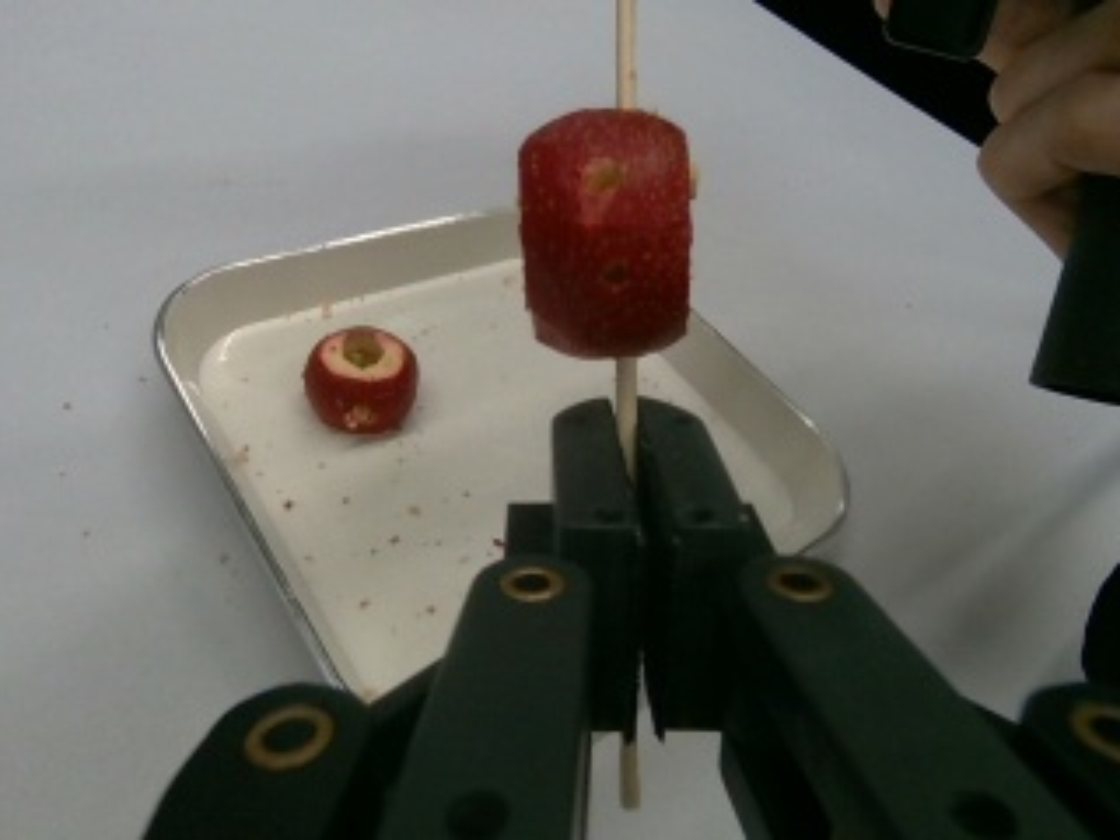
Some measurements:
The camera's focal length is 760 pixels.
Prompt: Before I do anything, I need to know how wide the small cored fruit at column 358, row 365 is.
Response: roughly 1.1 inches

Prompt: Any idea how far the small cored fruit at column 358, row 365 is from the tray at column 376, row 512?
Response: roughly 1.6 inches

